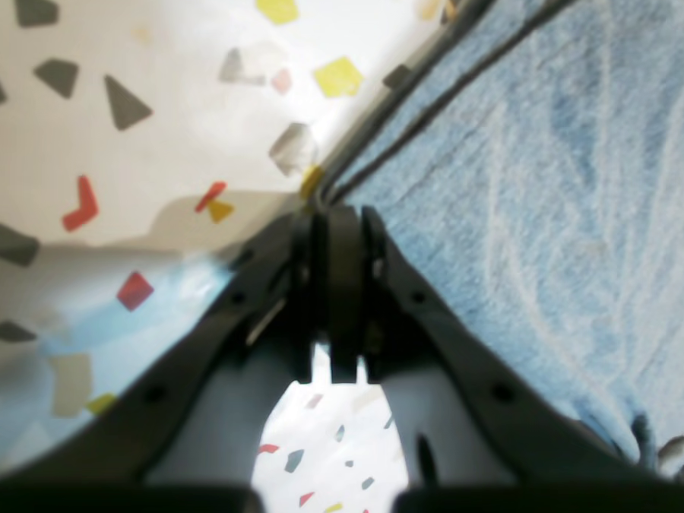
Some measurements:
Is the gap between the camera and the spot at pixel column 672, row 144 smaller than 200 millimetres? No.
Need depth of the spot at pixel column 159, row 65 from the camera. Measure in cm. The depth is 9.7 centimetres.
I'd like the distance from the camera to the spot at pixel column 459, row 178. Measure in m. I'd say 0.156 metres.
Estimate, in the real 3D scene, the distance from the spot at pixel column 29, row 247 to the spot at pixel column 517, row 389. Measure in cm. That's roughly 10.6 centimetres.
